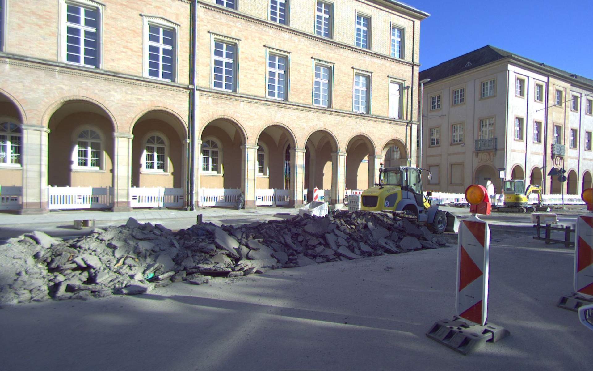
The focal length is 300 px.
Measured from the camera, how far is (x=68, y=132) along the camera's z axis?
15.2 m

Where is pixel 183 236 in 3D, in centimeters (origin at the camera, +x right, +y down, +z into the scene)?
(-218, 89, 578)

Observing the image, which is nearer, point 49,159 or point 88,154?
point 49,159

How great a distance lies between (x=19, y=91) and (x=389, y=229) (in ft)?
47.7

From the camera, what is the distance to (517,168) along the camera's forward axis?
30227 millimetres

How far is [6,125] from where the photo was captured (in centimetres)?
1418

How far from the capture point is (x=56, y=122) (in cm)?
1492

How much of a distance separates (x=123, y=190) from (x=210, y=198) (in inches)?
224

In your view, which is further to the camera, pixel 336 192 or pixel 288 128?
pixel 336 192

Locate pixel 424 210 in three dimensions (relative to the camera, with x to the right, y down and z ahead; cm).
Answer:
(463, 79, 1118)

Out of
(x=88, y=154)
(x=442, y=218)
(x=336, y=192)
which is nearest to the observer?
(x=442, y=218)

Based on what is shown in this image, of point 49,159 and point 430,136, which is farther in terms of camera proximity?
point 430,136

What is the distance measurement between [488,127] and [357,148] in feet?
50.1

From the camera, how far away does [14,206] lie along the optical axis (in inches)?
520

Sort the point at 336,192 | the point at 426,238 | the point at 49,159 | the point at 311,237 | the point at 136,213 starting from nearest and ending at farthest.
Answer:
the point at 311,237 → the point at 426,238 → the point at 136,213 → the point at 49,159 → the point at 336,192

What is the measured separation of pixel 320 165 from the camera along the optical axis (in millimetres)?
22629

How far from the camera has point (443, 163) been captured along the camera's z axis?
33.9 m

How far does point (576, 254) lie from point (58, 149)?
63.1 ft

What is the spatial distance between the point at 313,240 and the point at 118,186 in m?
10.8

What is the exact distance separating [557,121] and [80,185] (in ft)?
141

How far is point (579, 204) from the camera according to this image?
28.3 metres

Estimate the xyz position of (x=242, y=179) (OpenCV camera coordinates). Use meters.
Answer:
(-3.07, -0.44, 16.65)

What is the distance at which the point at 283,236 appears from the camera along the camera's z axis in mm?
6836
